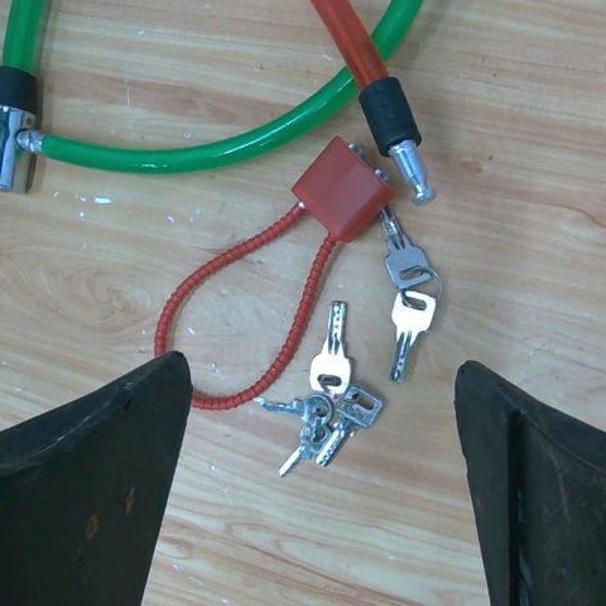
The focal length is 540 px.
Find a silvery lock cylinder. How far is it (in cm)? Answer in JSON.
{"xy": [3, 164], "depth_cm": 25.8}
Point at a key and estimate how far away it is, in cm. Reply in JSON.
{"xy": [415, 306], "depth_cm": 23.4}
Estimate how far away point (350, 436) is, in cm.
24.1
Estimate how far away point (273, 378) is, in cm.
24.7
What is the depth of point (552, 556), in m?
0.08
